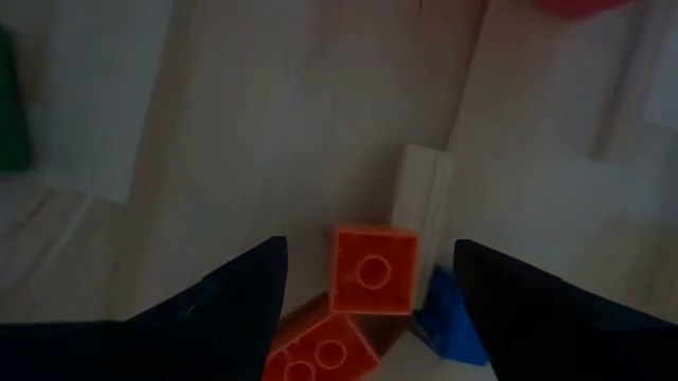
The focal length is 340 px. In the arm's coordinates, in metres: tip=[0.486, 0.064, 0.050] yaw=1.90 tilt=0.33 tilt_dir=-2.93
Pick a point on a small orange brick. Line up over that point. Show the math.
Small orange brick: pixel (373, 271)
Going straight down, the gripper lands at: (368, 240)
Gap right in the picture ~ 0.002 m
Gap up in the picture ~ -0.012 m
Picture right, in the arm's axes = (cos(yaw), sin(yaw)) = (cos(1.90), sin(1.90)) = (-0.323, 0.946)
Picture up, in the arm's axes = (-sin(yaw), cos(yaw)) = (-0.946, -0.323)
Move = gap right * picture right + gap up * picture up = 0.002 * (-0.323, 0.946) + (-0.012) * (-0.946, -0.323) = (0.011, 0.006) m
Goal = tip + move = (0.486, 0.064) + (0.011, 0.006) = (0.497, 0.070) m
Distance to move = sqrt(0.011**2 + 0.006**2) = 0.013 m
Lined up before moving (within 0.02 m)? 0.013 < 0.02, so yes
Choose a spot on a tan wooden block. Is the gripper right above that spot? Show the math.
Tan wooden block: pixel (426, 201)
Going straight down, the gripper lands at: (368, 240)
Gap right in the picture ~ 0.028 m
Gap up in the picture ~ 0.014 m
Picture right, in the arm's axes = (cos(yaw), sin(yaw)) = (cos(1.90), sin(1.90)) = (-0.323, 0.946)
Picture up, in the arm's axes = (-sin(yaw), cos(yaw)) = (-0.946, -0.323)
Move = gap right * picture right + gap up * picture up = 0.028 * (-0.323, 0.946) + 0.014 * (-0.946, -0.323) = (-0.022, 0.022) m
Goal = tip + move = (0.486, 0.064) + (-0.022, 0.022) = (0.464, 0.086) m
Distance to move = sqrt((-0.022)**2 + 0.022**2) = 0.031 m
Lined up (within 0.02 m)? 0.031 >= 0.02, so no
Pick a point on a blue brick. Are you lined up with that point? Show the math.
Blue brick: pixel (445, 316)
Going straight down, the gripper lands at: (368, 240)
Gap right in the picture ~ 0.034 m
Gap up in the picture ~ -0.034 m
Picture right, in the arm's axes = (cos(yaw), sin(yaw)) = (cos(1.90), sin(1.90)) = (-0.323, 0.946)
Picture up, in the arm's axes = (-sin(yaw), cos(yaw)) = (-0.946, -0.323)
Move = gap right * picture right + gap up * picture up = 0.034 * (-0.323, 0.946) + (-0.034) * (-0.946, -0.323) = (0.021, 0.043) m
Goal = tip + move = (0.486, 0.064) + (0.021, 0.043) = (0.507, 0.107) m
Distance to move = sqrt(0.021**2 + 0.043**2) = 0.048 m
Lined up (within 0.02 m)? 0.048 >= 0.02, so no
